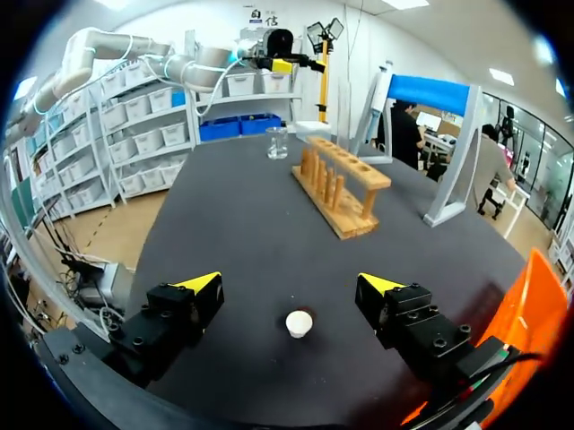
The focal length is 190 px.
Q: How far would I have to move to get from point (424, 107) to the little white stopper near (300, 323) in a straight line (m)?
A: The distance is about 3.767 m.
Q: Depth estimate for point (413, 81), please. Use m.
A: Maybe 0.276 m.
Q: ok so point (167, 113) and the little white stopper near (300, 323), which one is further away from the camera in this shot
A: It's point (167, 113).
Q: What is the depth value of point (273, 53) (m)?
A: 0.325 m, roughly.
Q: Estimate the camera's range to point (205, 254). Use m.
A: I'd estimate 0.230 m.
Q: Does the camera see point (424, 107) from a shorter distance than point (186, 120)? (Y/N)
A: N.
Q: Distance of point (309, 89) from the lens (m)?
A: The depth is 2.148 m.
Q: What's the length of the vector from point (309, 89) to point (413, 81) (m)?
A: About 2.292 m, straight-line.
